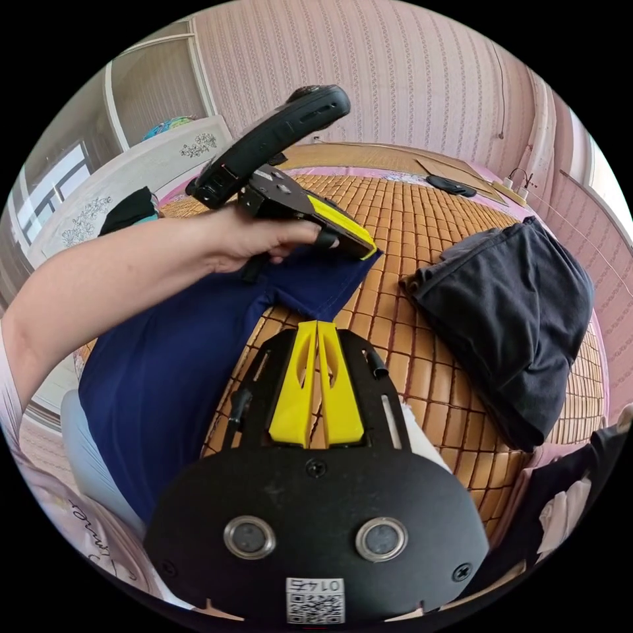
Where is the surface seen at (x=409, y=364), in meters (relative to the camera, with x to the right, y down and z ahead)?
(0.094, 0.045, 0.171)

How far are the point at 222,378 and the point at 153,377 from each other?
121 millimetres

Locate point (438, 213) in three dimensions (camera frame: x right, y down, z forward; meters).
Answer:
(0.270, -0.237, 0.320)

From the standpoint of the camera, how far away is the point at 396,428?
0.193ft

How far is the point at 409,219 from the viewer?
1.029ft

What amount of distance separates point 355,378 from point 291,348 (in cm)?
3.6

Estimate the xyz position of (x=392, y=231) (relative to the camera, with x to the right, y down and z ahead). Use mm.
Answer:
(136, -159, 294)

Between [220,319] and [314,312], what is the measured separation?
0.123 meters

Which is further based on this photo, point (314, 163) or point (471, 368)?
point (314, 163)

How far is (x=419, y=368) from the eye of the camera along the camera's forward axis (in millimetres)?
167

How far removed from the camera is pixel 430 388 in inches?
6.09

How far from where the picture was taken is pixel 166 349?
0.208 m

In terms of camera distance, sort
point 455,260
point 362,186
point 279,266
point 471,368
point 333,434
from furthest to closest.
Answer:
point 362,186, point 279,266, point 455,260, point 471,368, point 333,434

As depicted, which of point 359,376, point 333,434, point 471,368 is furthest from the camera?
point 471,368

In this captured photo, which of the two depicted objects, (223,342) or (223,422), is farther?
(223,342)

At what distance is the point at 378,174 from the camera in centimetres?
50.0

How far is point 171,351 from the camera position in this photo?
205 mm

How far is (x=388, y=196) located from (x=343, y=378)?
18.89 inches

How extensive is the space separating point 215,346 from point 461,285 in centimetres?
27.7

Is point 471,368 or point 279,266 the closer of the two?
point 471,368

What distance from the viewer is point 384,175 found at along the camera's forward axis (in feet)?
1.629

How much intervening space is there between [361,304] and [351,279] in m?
0.035

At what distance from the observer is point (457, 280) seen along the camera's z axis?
0.153 metres
